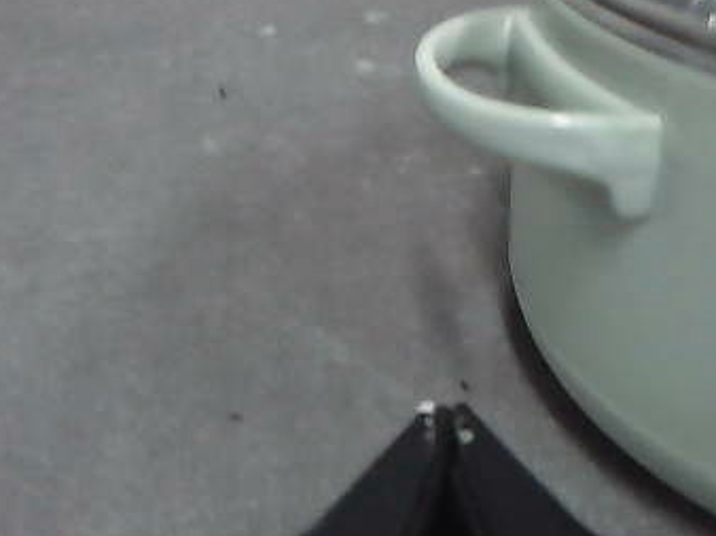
How far off is the worktop @ 70,200 from whoever took this picture (mm)? Just the number.
Answer:
430
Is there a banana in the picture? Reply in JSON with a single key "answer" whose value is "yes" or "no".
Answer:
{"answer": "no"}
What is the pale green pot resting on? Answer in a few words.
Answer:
A grey, speckled surface
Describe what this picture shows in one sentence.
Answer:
A pale green pot with a loop-shaped side handle sits at the right on a grey, speckled surface, with the dark tips of a gripper visible at the bottom.
